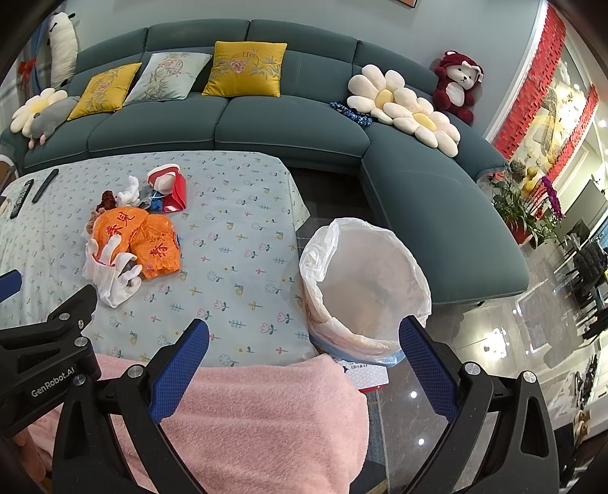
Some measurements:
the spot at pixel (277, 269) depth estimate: 15.6 inches
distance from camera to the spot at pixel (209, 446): 6.1 inches
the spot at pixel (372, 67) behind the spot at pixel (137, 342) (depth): 33.5 inches
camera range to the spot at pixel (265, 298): 14.2 inches
